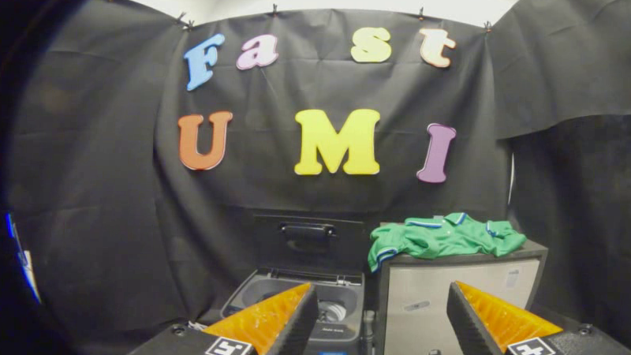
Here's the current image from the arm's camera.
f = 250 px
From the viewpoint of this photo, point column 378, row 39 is 104 centimetres away.
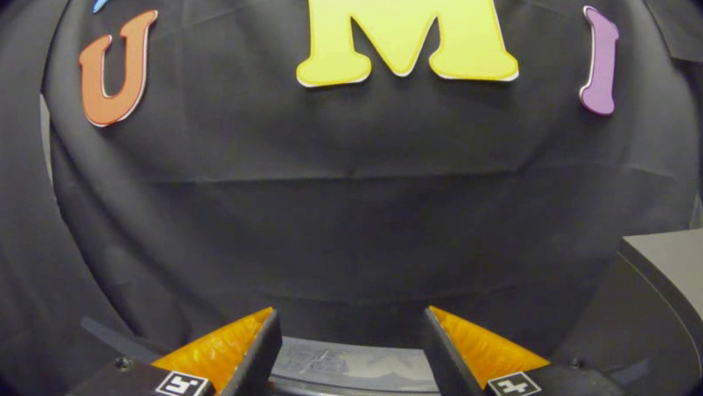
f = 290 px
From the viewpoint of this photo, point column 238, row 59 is 30 centimetres away.
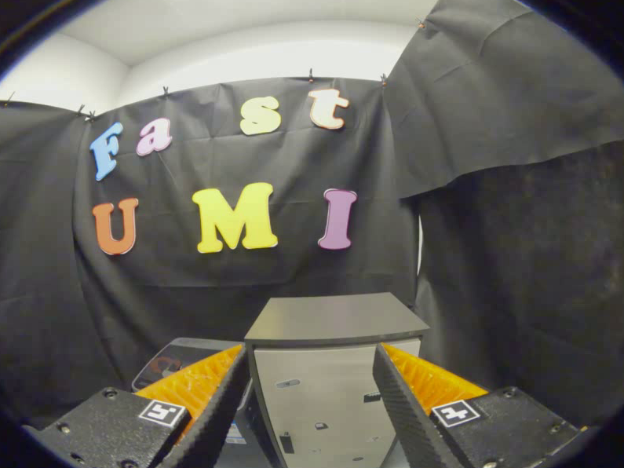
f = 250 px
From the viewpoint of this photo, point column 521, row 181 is 42 centimetres away.
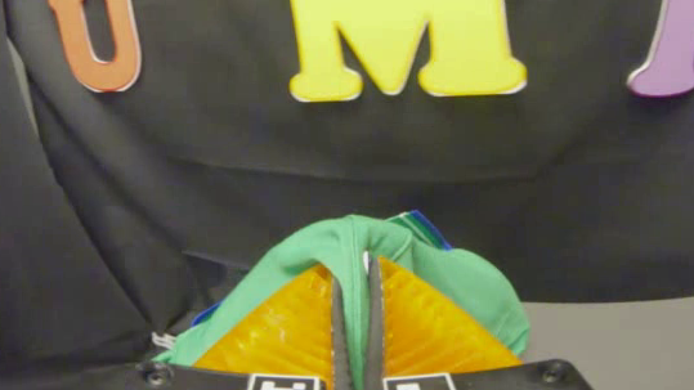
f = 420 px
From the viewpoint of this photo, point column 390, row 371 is 9 centimetres away.
